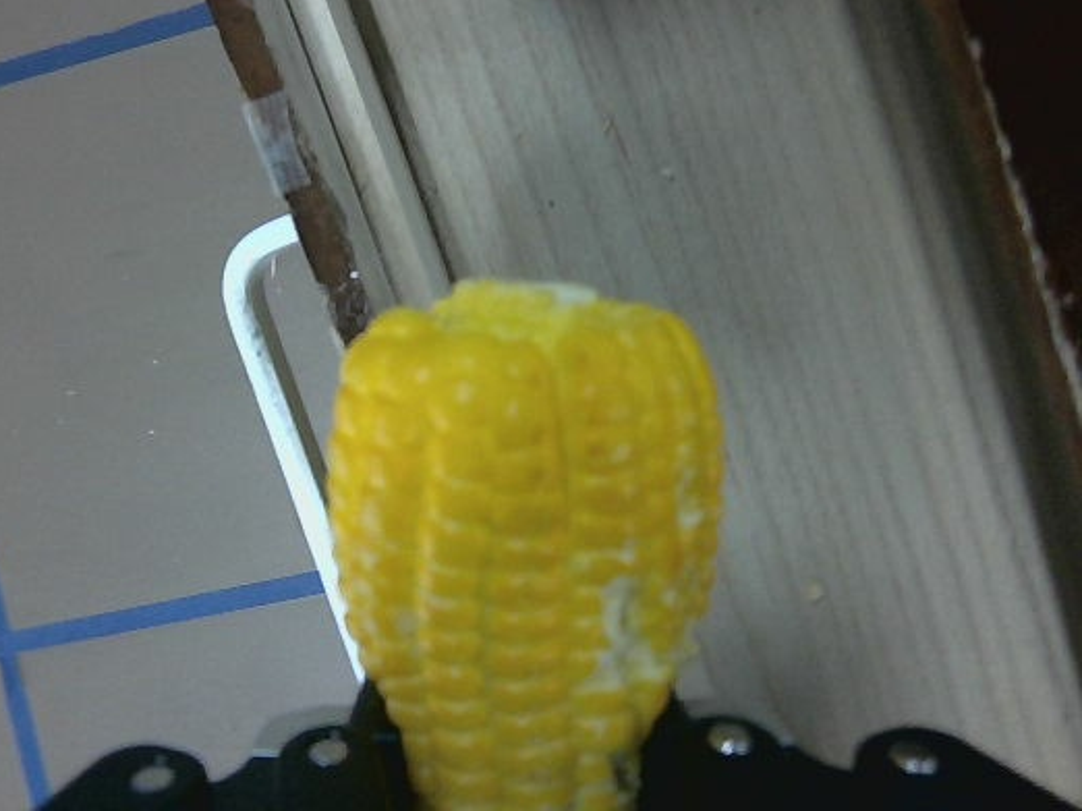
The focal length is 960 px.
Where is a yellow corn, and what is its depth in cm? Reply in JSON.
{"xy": [527, 438], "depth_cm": 10.6}
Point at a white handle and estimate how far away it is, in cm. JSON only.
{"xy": [255, 332], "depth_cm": 25.1}
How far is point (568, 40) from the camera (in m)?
0.233
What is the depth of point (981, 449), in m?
0.225
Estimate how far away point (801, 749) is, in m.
0.112
